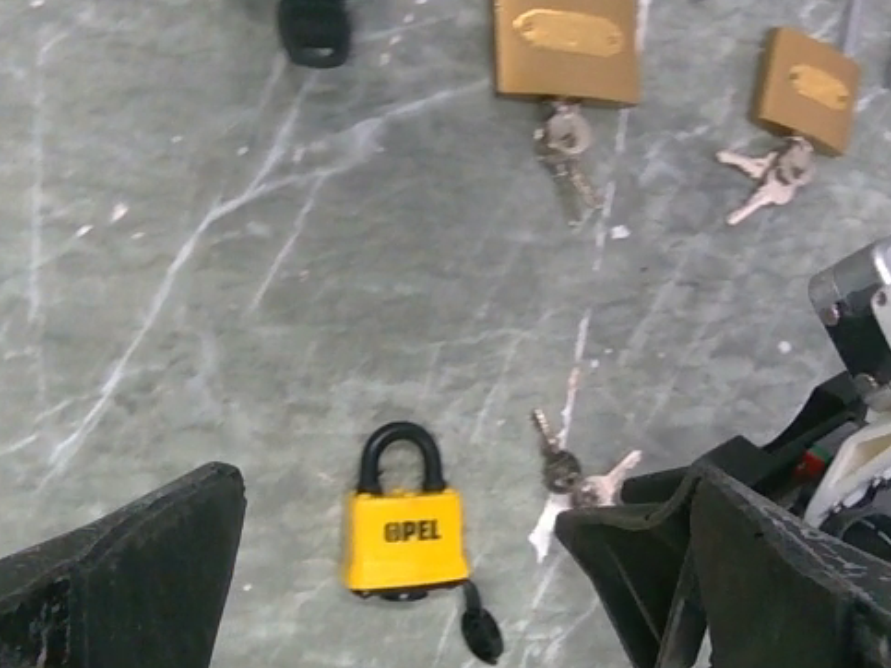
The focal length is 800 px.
<question>After img = np.fliplr(img), which side of the key near (561, 465) is the black padlock near (312, 35) on, right or left?</question>
<answer>right</answer>
<question>Suppose this picture is shown in an ordinary, unmirrored preview. Does the key near (561, 465) appear on the left or right side of the black shackle near (399, 432)?</question>
<answer>right</answer>
